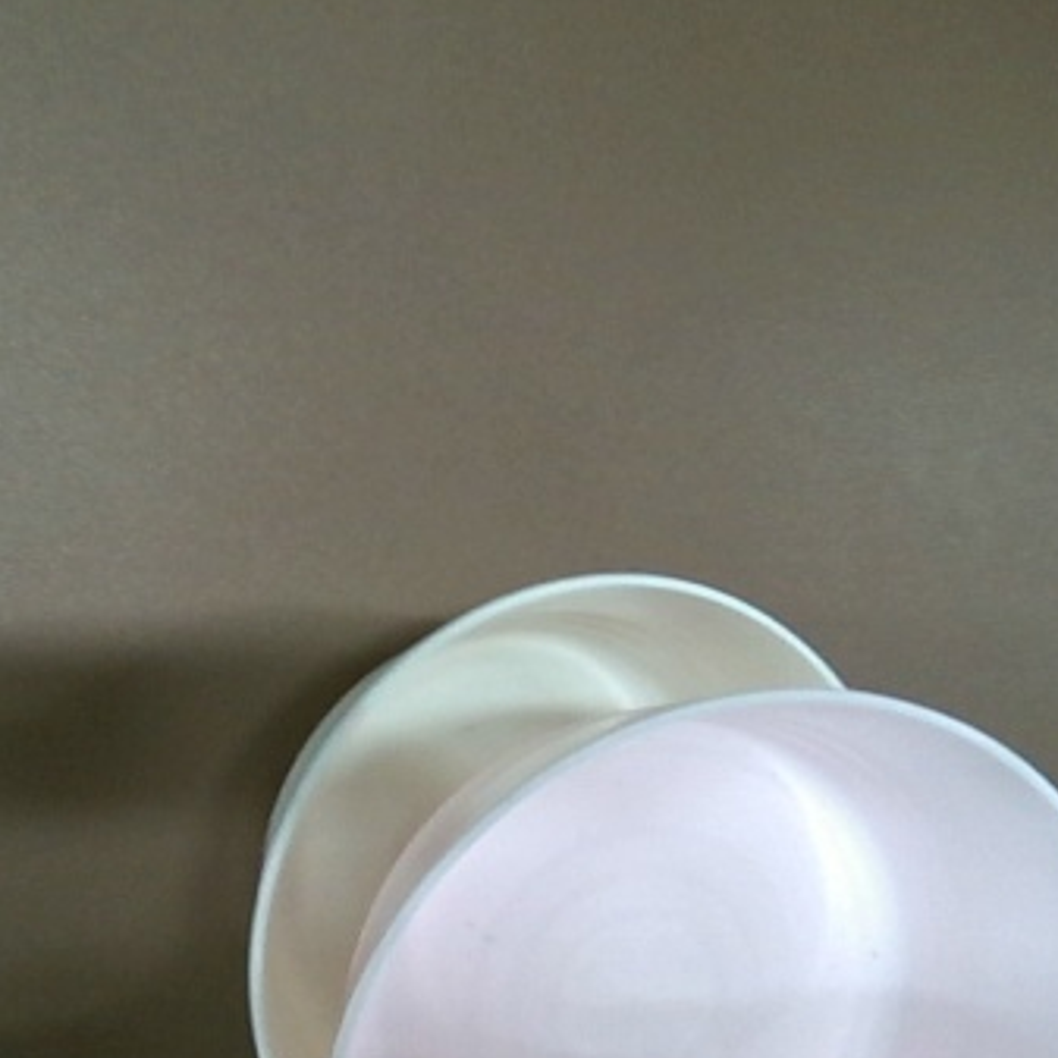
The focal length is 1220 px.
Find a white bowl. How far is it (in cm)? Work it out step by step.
Location: (475, 720)
Endpoints: (251, 937), (723, 593)
Span in pixels = √((723 - 251)² + (937 - 593)²) = 584 px
Real span ≈ 11.3 cm
Depth = focal length × real span / span in pixels = 1220 × 11.3 / 584 = 23.6 cm
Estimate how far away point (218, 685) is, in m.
0.223
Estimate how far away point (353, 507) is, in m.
0.228
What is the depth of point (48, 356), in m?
0.207
